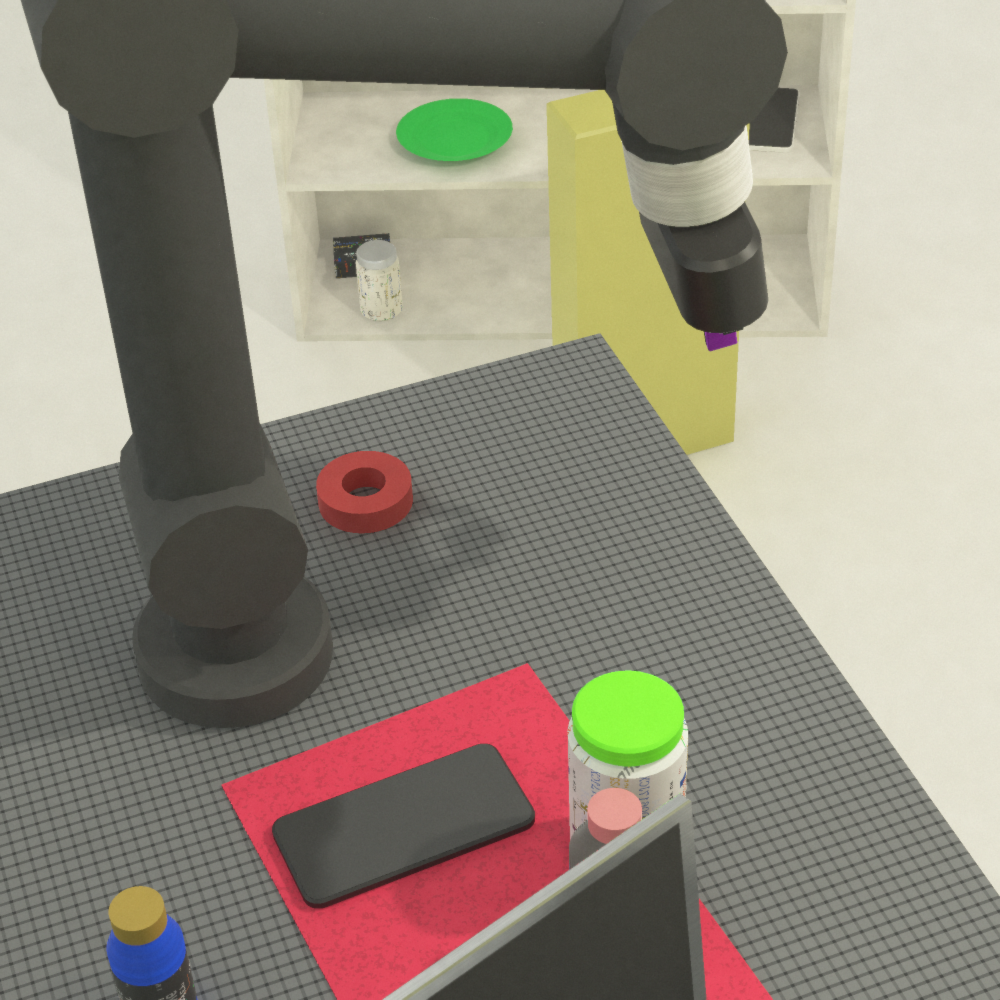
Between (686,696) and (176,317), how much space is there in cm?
43.0

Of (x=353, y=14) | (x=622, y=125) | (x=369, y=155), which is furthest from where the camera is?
(x=369, y=155)

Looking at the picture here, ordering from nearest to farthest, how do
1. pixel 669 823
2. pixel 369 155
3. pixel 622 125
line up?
pixel 669 823 → pixel 622 125 → pixel 369 155

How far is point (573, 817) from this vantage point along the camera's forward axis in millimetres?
1239

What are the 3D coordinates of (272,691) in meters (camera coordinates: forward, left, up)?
(1.355, 0.147, -0.124)

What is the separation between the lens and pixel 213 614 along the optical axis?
1.31m

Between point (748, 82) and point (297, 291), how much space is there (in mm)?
1906

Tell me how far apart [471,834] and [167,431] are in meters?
0.31

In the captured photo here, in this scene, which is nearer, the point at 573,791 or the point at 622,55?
the point at 622,55

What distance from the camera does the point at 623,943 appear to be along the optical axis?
1.03m

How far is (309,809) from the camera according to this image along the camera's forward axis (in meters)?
1.30

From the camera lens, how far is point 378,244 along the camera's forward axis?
120.02 inches

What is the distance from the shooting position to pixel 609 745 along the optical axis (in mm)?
1174

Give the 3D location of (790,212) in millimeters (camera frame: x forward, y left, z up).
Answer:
(3192, -442, 437)

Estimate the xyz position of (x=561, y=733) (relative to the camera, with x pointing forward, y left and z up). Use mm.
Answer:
(1355, -40, -151)

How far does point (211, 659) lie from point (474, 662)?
0.577 feet

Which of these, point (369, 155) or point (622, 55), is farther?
point (369, 155)

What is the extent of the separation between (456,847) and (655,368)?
4.987ft

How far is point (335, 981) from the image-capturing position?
3.996ft

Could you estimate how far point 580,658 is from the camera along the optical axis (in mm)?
1406

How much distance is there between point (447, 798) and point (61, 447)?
173.2 centimetres

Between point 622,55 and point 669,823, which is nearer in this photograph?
point 669,823

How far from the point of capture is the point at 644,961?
1.05 m
